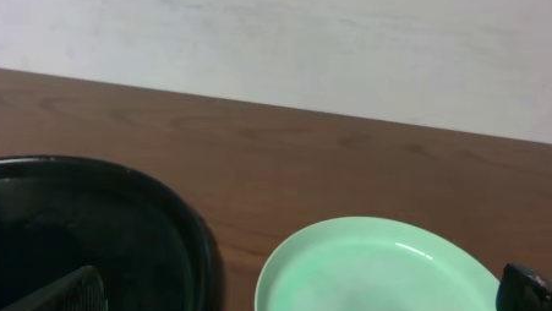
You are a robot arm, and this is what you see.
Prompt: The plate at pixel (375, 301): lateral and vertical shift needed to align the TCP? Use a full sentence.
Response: The gripper is lined up with the plate at pixel (375, 301) once it moves 6.0 centimeters right and 15.4 centimeters down.

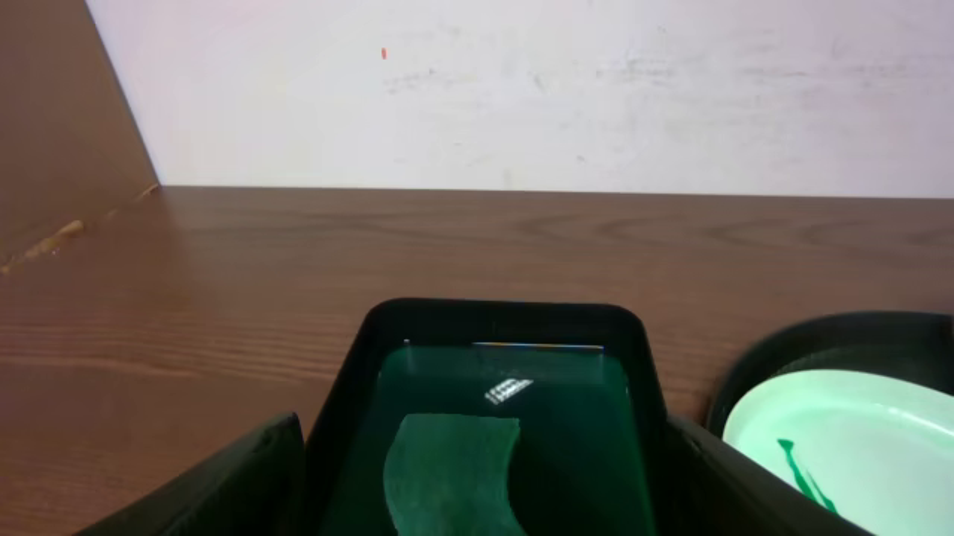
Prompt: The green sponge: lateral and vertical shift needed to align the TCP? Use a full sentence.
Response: The gripper is lined up with the green sponge once it moves 1.6 centimeters left and 14.3 centimeters down.

